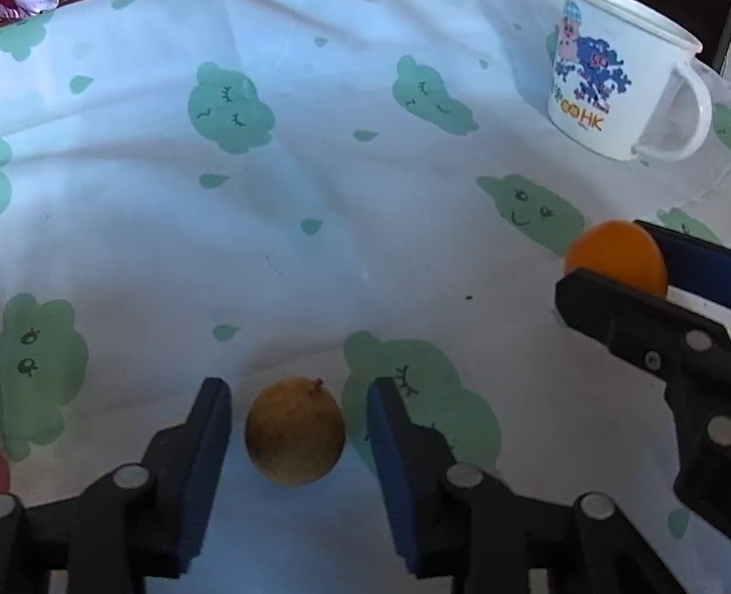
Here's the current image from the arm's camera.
Pixel [204, 468] is at a depth of 82 millimetres.
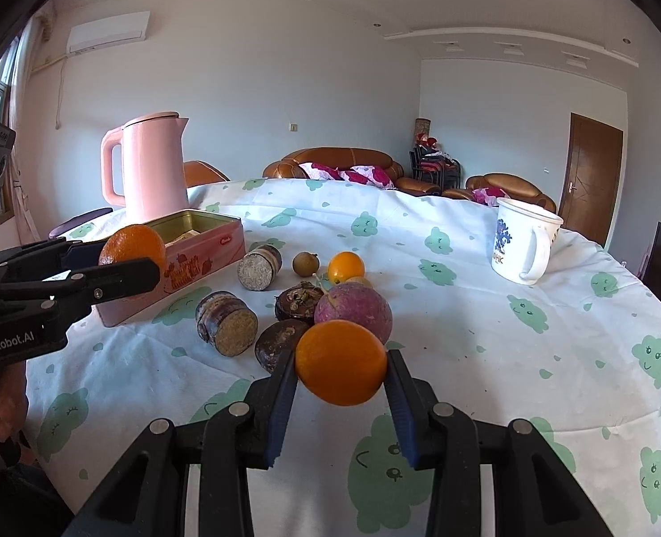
Pixel [399, 276] is at a depth of 288 millimetres.
